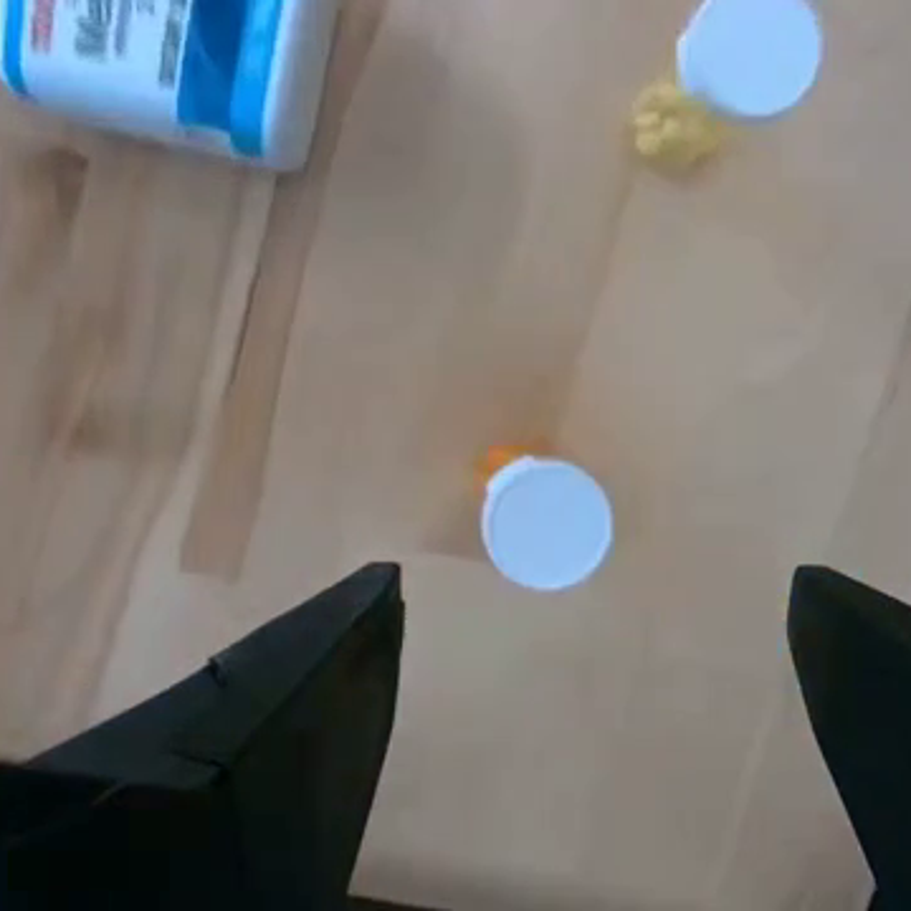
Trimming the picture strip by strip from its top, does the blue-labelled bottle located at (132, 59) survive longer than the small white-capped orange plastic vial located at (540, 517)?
no

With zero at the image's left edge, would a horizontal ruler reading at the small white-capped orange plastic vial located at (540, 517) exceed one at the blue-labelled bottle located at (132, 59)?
yes

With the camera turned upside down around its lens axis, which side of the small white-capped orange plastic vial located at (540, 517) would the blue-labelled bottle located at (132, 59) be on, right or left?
right

